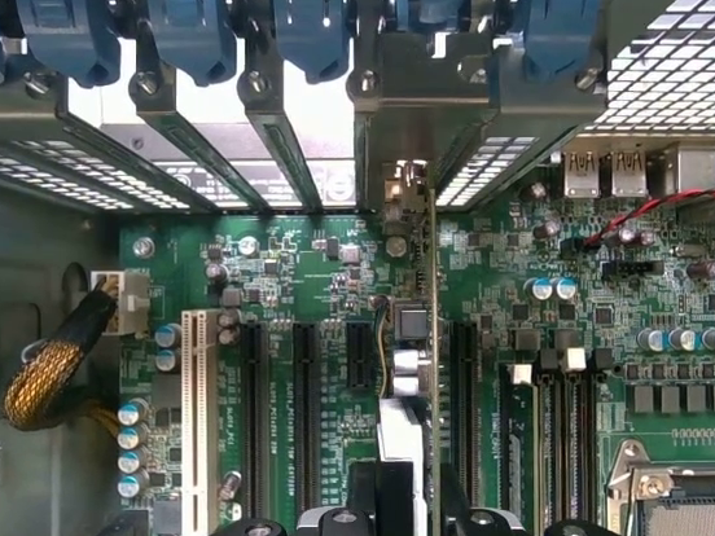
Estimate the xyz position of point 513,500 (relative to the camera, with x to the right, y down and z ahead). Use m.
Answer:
(0.062, 0.092, 0.196)

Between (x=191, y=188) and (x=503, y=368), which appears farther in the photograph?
(x=503, y=368)

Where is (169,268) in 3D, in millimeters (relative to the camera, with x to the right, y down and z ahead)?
(-75, 0, 204)

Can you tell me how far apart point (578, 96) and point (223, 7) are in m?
0.065

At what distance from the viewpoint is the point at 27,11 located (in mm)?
81

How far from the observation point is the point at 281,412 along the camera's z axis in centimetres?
20.0

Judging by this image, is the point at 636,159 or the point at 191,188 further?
the point at 636,159

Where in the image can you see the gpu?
(431, 320)

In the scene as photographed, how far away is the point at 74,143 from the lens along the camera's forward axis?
111 mm

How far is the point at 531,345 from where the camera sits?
199 millimetres

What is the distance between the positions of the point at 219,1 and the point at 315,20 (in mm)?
16

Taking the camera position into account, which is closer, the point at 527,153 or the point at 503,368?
the point at 527,153

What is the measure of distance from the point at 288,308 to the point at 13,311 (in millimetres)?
91

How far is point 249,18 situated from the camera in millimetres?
93

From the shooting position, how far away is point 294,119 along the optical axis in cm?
10.6

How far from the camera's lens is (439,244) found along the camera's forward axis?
20.5 cm

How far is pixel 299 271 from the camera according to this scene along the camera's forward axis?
204 mm

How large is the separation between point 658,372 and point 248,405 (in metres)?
0.165
